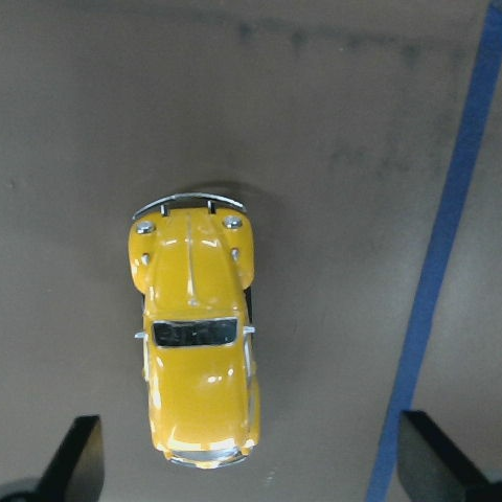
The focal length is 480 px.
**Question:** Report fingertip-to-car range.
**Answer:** approximately 6.7cm

